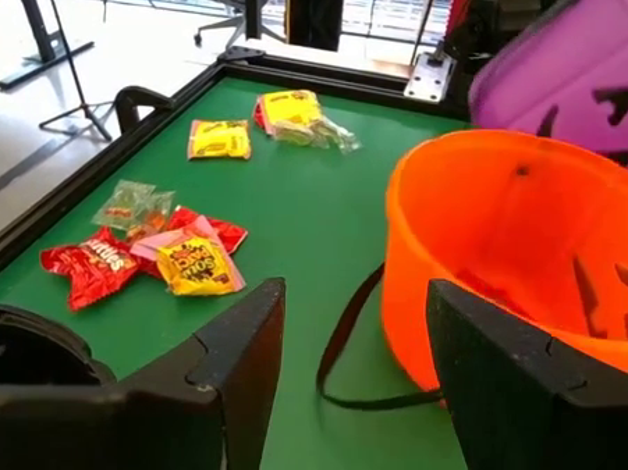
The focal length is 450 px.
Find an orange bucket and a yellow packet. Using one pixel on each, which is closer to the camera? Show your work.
Orange bucket: pixel (525, 220), depth ≈ 36.1 cm
Yellow packet: pixel (219, 136), depth ≈ 54.4 cm
Depths: 36.1 < 54.4
Closer to the camera: orange bucket
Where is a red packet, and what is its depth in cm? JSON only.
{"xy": [98, 263], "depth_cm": 37.6}
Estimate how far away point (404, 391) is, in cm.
31.9
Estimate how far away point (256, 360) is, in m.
0.076
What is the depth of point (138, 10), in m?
3.507
